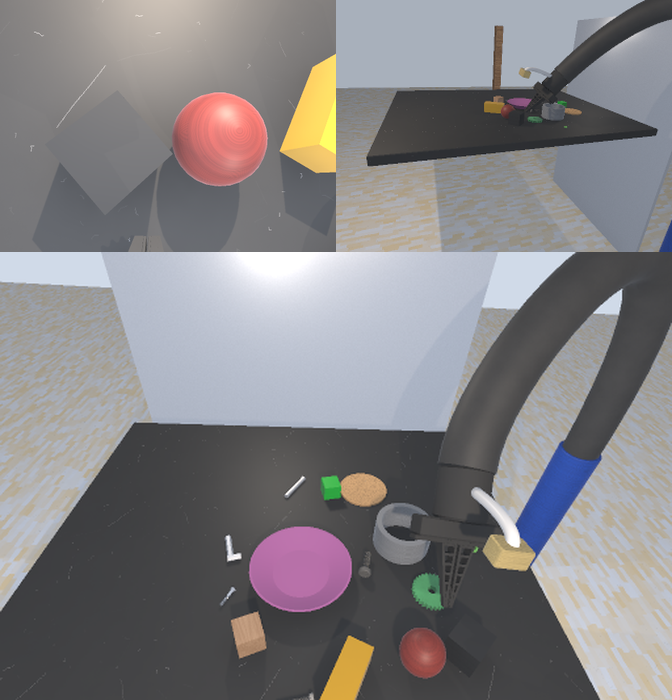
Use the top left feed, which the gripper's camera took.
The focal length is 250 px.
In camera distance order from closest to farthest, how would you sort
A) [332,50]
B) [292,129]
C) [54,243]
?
[54,243] < [292,129] < [332,50]

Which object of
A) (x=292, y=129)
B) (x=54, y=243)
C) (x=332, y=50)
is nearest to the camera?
(x=54, y=243)

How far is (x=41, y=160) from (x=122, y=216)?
63mm

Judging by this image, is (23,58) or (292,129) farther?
(292,129)

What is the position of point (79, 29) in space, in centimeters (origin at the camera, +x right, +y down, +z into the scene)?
(-6.4, -7.0, 18.3)

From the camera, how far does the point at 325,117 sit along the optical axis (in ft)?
0.546

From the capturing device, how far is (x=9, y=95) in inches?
6.47

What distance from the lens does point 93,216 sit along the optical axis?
16.0 cm

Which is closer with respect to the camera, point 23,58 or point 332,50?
point 23,58

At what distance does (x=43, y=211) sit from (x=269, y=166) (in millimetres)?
158

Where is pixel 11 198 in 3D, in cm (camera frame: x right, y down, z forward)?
(-9.5, 4.4, 15.3)

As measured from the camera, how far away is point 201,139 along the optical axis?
0.132m

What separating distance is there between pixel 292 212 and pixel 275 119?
0.070 m

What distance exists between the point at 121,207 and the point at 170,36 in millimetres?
130

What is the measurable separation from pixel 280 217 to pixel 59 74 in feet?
0.611

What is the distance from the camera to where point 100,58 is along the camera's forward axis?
0.182 metres

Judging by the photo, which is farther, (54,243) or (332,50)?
(332,50)

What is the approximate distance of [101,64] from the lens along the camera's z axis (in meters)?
0.181

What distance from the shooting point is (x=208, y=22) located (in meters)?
0.207

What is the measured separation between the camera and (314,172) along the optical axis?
0.198 metres

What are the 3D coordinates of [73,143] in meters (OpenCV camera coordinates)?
(-0.046, 0.009, 0.124)

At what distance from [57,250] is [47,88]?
0.337 ft

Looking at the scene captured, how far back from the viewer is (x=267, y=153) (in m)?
0.193
